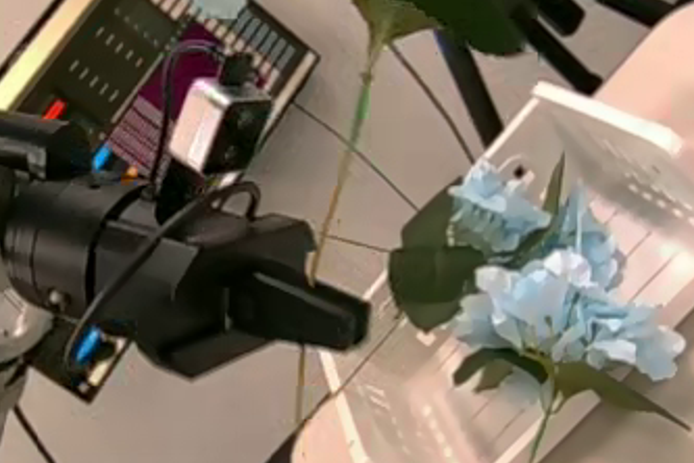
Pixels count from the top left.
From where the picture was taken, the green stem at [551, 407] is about six hundred fifty-six millimetres away.
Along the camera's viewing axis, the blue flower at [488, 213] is seven hundred thirty-one millimetres out.
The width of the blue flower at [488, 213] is seventy-six millimetres.
